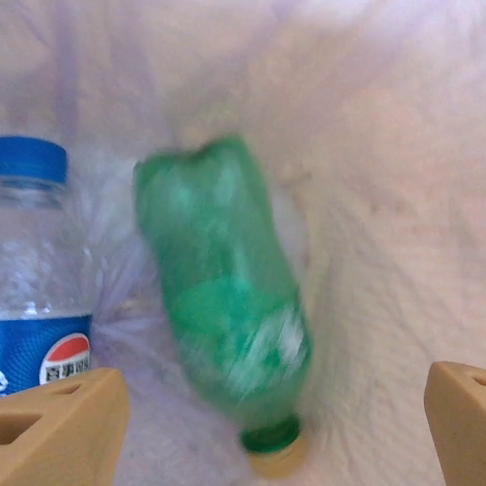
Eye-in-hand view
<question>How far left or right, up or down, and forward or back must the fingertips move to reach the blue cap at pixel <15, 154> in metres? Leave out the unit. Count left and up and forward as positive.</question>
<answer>[0.110, 0.027, 0.099]</answer>
